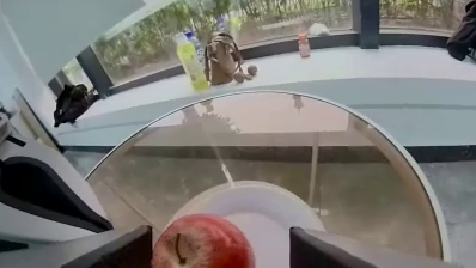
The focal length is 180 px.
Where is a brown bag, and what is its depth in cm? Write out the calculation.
Pixel: (220, 56)
Endpoints: (223, 32), (223, 83)
Apparent size = 83 - 32 = 51 px
Actual size ≈ 19.9 cm
Depth = focal length * actual size / apparent size = 180 * 19.9 / 51 = 70.2 cm
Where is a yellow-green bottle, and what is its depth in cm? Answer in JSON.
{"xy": [190, 59], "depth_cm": 66.5}
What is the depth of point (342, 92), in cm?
49.6
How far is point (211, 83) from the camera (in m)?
0.725
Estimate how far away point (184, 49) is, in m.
0.647
